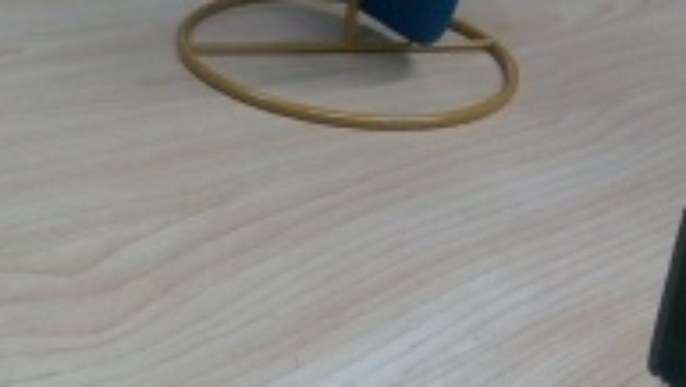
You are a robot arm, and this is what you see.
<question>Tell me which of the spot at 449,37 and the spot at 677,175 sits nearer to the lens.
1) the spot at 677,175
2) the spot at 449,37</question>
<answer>1) the spot at 677,175</answer>
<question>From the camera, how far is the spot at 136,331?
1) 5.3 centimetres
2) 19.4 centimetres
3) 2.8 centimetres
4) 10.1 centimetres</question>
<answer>2) 19.4 centimetres</answer>
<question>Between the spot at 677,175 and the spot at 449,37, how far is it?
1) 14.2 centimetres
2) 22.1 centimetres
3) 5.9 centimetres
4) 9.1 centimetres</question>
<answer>1) 14.2 centimetres</answer>
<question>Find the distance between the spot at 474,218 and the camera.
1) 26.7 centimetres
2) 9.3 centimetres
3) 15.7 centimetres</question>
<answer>1) 26.7 centimetres</answer>
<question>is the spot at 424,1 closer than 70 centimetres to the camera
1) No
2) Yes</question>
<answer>2) Yes</answer>
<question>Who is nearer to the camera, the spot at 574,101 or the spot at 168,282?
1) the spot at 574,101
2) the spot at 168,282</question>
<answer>2) the spot at 168,282</answer>
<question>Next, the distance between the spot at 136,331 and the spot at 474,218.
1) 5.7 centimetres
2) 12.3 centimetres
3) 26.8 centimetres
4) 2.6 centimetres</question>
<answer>2) 12.3 centimetres</answer>
